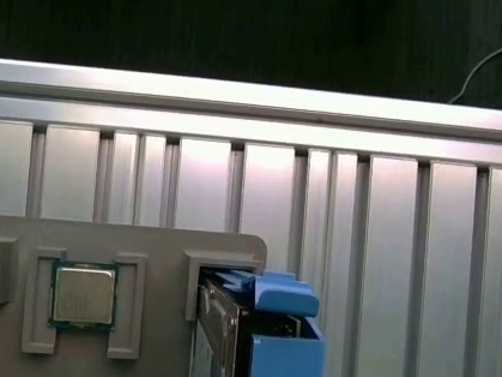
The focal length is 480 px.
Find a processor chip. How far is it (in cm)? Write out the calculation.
Location: (83, 286)
Edges: (82, 326), (85, 264)
Size in pixels = sqrt((85 - 82)^2 + (326 - 264)^2) = 62 px
Actual size: about 3.4 cm
Depth = focal length * actual size / size in pixels = 480 * 3.4 / 62 = 26.3 cm
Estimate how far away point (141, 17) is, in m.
1.06
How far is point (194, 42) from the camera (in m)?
1.07
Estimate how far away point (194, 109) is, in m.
0.29
